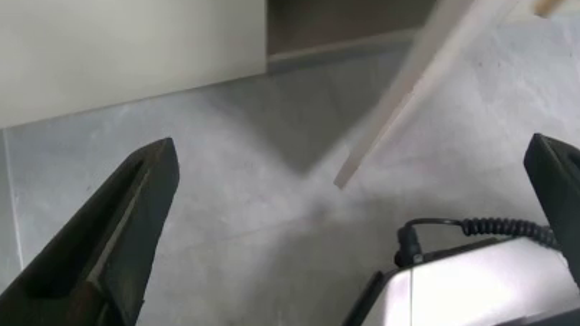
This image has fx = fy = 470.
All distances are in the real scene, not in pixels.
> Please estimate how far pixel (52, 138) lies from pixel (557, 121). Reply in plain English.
My estimate is 894 mm.
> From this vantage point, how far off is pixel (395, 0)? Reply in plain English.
Pixel (395, 0) sits about 756 mm away.
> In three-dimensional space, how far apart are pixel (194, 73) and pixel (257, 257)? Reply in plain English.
My estimate is 302 mm.
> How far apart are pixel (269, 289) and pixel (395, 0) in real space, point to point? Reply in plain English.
It's about 507 mm.
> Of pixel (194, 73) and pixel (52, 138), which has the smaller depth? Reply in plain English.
Pixel (194, 73), I think.
